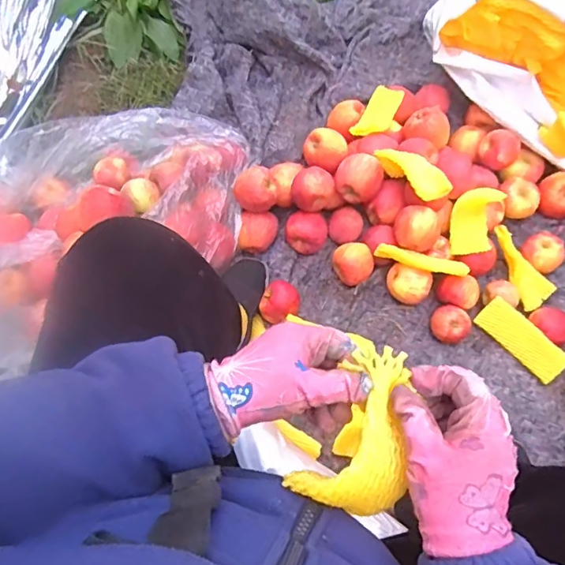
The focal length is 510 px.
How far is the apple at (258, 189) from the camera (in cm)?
92.3
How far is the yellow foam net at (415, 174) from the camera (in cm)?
88.7
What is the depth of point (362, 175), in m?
0.878
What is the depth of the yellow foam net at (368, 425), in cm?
35.2
